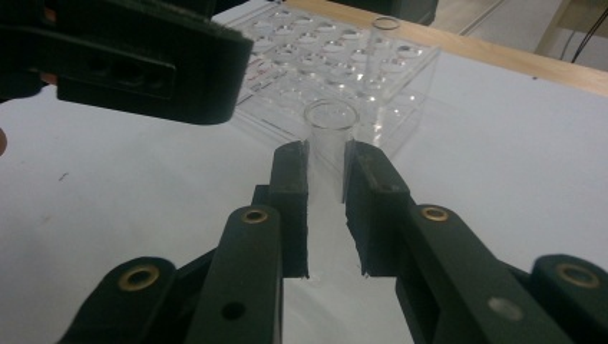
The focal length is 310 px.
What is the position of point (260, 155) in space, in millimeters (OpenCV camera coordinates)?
(-35, -13, 253)

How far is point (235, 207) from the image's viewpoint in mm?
219

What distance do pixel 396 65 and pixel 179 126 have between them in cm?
19.2

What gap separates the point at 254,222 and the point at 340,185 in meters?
0.03

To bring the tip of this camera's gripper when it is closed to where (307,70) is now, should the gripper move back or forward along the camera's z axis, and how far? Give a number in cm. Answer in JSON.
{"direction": "forward", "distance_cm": 9.6}

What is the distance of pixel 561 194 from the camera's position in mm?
218

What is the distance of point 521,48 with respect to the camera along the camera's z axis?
177.2 cm

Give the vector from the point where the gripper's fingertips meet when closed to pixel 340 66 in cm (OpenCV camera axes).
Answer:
(1.6, -7.7, 9.7)

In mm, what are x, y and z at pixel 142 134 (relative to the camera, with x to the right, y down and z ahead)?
(-143, -34, 275)

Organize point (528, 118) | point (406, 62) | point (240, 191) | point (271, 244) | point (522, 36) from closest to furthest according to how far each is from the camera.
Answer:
point (271, 244) → point (406, 62) → point (240, 191) → point (528, 118) → point (522, 36)

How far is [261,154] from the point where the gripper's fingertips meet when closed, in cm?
15.0

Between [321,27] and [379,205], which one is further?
[321,27]

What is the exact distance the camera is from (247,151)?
257 mm

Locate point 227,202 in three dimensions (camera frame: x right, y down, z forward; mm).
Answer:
(-54, 22, 222)

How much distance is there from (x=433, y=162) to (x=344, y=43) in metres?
0.11

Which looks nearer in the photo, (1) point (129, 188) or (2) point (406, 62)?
(2) point (406, 62)

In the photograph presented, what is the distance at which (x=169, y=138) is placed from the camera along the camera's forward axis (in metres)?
0.27

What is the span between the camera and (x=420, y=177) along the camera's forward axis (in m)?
0.23

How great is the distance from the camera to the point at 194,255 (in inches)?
7.64

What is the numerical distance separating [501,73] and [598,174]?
14.1 cm

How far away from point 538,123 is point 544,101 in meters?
0.04

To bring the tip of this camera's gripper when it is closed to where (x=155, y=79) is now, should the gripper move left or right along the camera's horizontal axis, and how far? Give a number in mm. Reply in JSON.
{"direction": "left", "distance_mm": 39}

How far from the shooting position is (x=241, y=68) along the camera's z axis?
0.08 meters

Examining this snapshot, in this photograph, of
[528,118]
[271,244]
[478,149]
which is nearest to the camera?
[271,244]

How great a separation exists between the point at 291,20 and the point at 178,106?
0.735 ft

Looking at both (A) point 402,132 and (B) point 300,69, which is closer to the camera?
(B) point 300,69

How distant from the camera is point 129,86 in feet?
0.20
